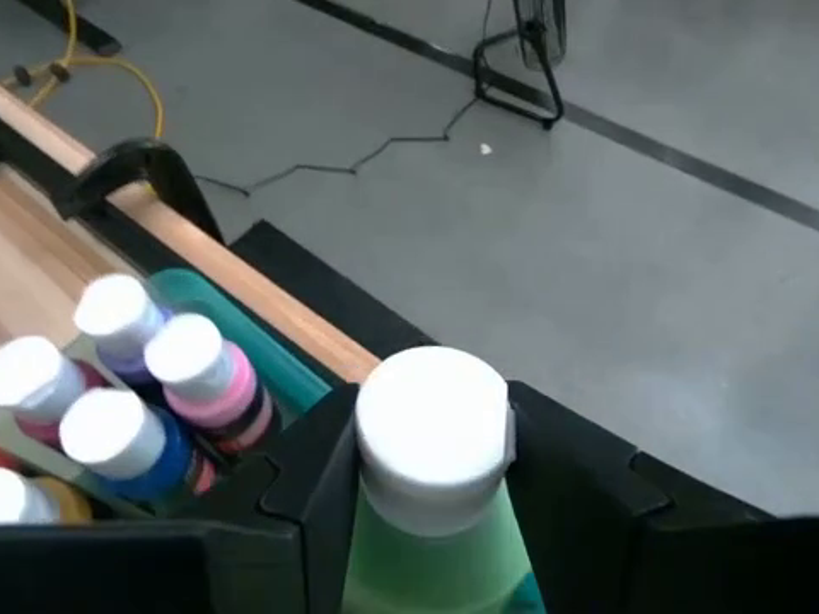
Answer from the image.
For the white cap at pixel (432,410), the width is one inch.
